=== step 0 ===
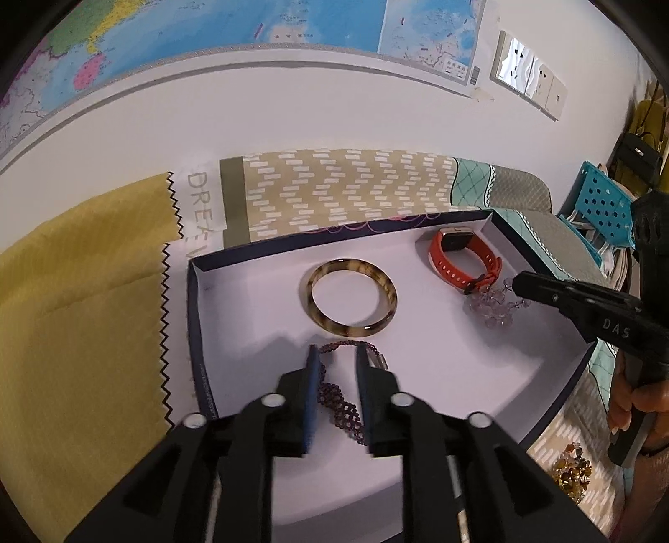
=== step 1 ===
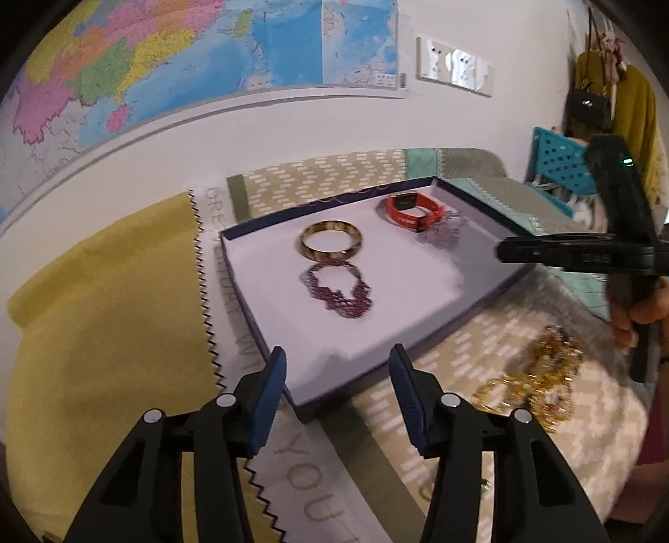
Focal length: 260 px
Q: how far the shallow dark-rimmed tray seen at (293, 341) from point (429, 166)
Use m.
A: Close to 0.420 m.
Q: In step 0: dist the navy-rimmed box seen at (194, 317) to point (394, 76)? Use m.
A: About 0.288 m, straight-line.
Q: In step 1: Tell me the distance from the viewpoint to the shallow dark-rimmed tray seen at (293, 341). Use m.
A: That's 0.175 m.
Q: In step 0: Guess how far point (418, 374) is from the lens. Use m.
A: Roughly 0.147 m from the viewpoint.
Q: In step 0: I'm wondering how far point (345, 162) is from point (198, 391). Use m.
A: Roughly 0.242 m.
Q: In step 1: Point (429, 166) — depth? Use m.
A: I'd say 0.422 m.
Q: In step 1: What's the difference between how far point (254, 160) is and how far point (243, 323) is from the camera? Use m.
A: Just about 0.120 m.
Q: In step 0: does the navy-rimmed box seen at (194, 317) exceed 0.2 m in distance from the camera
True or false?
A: false
